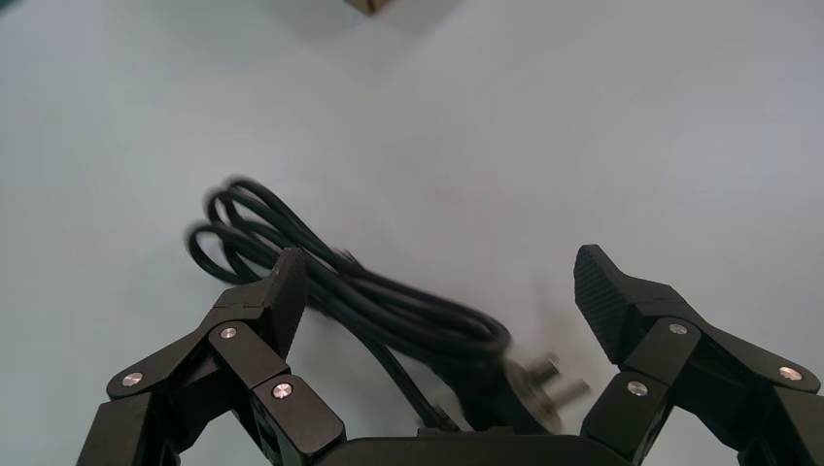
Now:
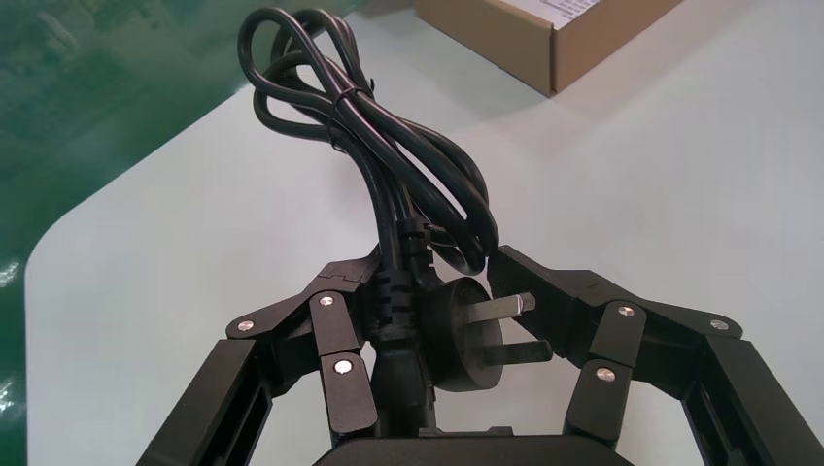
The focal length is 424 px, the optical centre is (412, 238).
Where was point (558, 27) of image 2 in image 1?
out of view
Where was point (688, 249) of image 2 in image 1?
[494, 164]
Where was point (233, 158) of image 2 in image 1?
[17, 102]
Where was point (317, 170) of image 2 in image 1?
[129, 112]
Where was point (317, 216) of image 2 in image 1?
[134, 163]
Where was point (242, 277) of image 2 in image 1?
[47, 239]
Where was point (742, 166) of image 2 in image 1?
[538, 88]
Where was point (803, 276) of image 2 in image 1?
[577, 179]
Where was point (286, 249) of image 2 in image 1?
[100, 202]
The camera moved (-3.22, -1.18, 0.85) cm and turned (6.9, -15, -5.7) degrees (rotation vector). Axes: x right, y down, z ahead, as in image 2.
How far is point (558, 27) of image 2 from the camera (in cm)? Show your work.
Match in image 1: out of view, so can't triangulate
Estimated depth ≈ 27.1 cm
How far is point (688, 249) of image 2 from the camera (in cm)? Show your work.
Match in image 1: (494, 164)
Lens distortion: small
Corrected for the turn = (494, 164) rotated by (-6.9, 15, 5.7) degrees = (621, 227)
Parallax in x = 621 - 688 = -67 px
Pixels from centre = 621 - 412 = 209 px
Depth = (focal length * move right - pixels from centre * move ahead) / parallax = (424 * (-3.22) - 209 * 0.85) / (-67) = (-1365.28 - 177.65) / (-67) = -1542.93 / (-67) = 23.0 cm
